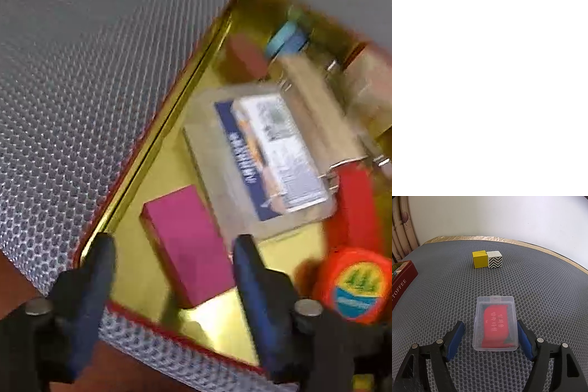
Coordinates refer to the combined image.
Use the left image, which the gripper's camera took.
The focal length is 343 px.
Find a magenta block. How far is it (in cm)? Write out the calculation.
Location: (190, 251)
Opposite edges: (165, 194), (212, 299)
Apparent size = √((212 - 165)² + (299 - 194)²) = 115 px
Actual size ≈ 5.9 cm
Distance = focal length · actual size / apparent size = 343 · 5.9 / 115 = 17.6 cm
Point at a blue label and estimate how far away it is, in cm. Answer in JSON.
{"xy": [262, 156], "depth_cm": 17.9}
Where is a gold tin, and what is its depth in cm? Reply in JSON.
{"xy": [140, 195], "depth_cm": 19.2}
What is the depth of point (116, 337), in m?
0.166
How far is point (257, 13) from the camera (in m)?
0.254
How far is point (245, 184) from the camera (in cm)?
17.0
